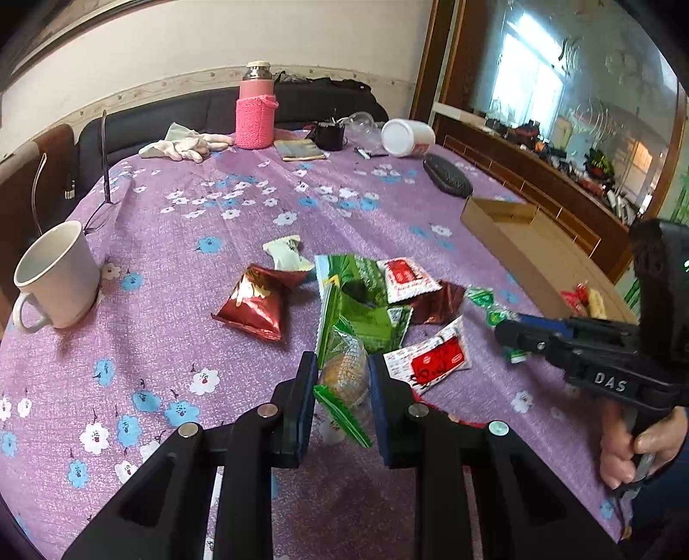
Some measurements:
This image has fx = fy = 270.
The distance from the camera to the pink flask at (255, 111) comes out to 0.399 metres.
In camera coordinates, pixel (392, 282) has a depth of 0.199 metres.
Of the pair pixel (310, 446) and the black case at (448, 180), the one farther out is the black case at (448, 180).
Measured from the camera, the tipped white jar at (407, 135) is 0.465 metres away.
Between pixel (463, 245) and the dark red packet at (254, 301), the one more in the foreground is the dark red packet at (254, 301).
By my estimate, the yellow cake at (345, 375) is 0.106 metres from the camera.
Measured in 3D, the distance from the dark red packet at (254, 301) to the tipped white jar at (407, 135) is 0.481 metres.
